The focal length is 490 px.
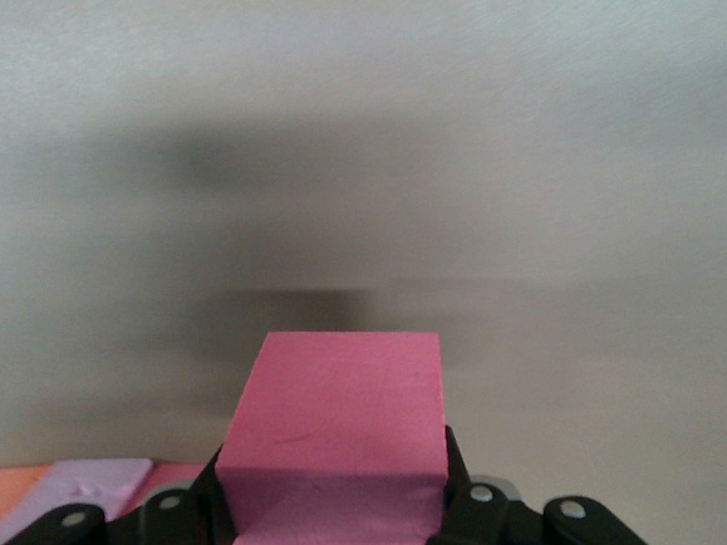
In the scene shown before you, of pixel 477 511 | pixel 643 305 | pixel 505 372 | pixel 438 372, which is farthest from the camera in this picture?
pixel 505 372

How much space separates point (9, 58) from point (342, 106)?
0.15 metres

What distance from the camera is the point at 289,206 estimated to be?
22.5cm

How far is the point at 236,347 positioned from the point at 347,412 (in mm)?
143

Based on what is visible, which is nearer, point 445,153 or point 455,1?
point 455,1

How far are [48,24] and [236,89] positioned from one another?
84 mm

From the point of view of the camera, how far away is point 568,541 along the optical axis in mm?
97

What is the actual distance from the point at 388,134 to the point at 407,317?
3.46 inches

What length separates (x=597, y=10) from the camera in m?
0.18

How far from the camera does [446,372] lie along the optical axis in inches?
9.84

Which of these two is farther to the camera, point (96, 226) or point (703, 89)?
point (96, 226)

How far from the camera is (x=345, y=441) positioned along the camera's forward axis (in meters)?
0.12

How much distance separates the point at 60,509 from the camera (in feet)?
0.35

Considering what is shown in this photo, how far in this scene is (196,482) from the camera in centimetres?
12.2

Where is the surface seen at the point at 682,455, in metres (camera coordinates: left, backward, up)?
(-0.169, -0.252, -0.097)

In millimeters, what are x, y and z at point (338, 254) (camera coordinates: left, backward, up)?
(12, -232, 9)

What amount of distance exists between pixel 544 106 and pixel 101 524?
20.1cm

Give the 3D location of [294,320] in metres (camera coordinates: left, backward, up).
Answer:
(0.035, -0.248, -0.025)

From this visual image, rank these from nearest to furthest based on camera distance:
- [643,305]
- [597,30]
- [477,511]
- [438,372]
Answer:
[477,511] < [438,372] < [597,30] < [643,305]

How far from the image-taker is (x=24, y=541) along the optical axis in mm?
99

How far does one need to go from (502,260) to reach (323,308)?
90mm

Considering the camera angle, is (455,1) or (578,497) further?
(455,1)

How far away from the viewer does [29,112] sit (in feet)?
0.73
